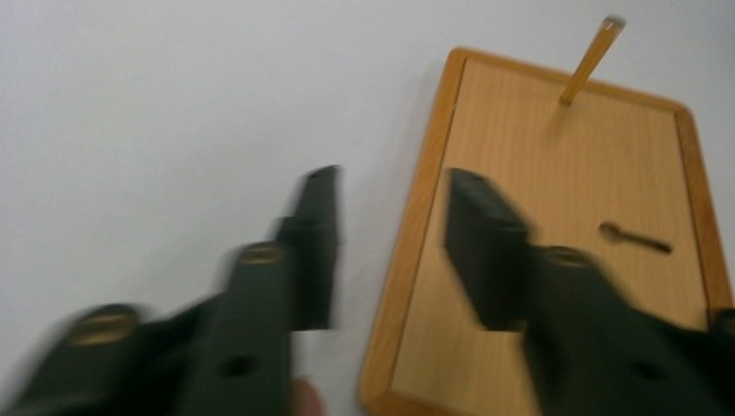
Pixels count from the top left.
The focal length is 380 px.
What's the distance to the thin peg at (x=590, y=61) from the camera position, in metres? Its depth is about 0.185m.
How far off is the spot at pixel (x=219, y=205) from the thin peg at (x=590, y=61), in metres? Just about 0.189m.
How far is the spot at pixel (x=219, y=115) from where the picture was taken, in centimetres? Approximately 18.1cm.
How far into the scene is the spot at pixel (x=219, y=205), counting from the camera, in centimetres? Looks like 15.7cm.
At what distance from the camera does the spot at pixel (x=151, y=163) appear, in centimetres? 16.5cm, roughly.
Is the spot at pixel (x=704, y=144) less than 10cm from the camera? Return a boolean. False
